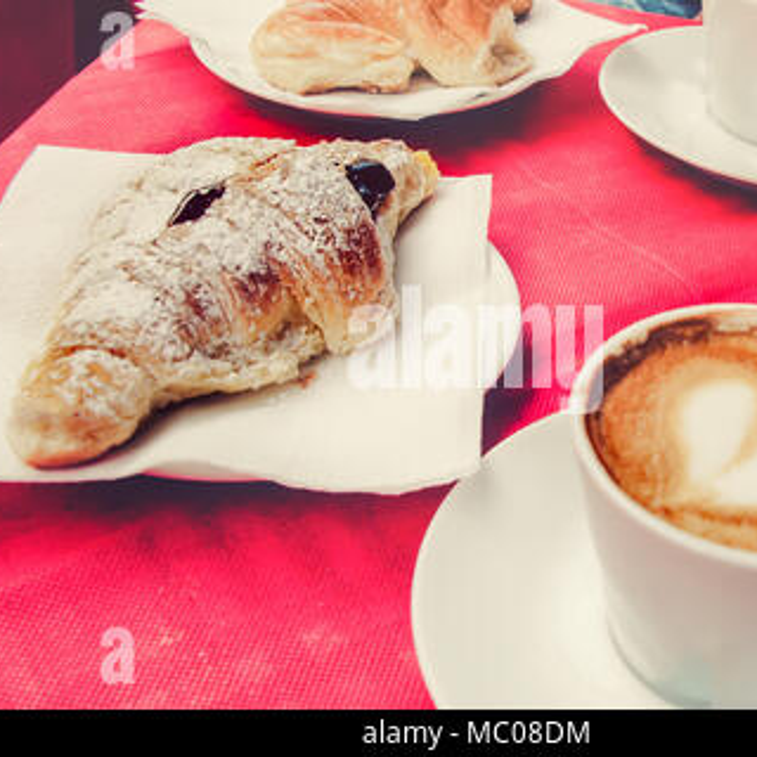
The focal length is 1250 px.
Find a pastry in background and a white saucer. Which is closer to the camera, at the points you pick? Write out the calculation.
Pastry in background: pixel (218, 282), depth ≈ 37.4 cm
White saucer: pixel (550, 590), depth ≈ 30.7 cm
Depths: 30.7 < 37.4
Closer: white saucer
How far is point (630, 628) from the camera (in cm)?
28.7
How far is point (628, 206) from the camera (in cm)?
47.4
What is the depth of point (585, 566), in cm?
31.4
